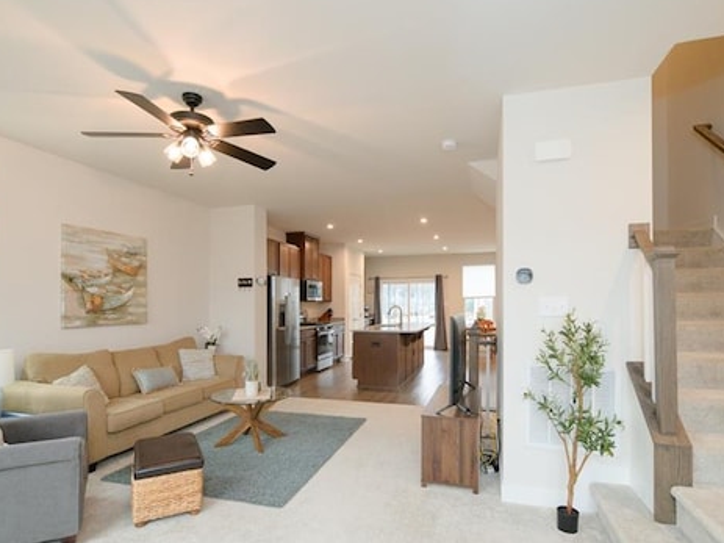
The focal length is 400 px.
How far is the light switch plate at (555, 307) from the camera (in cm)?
268.8
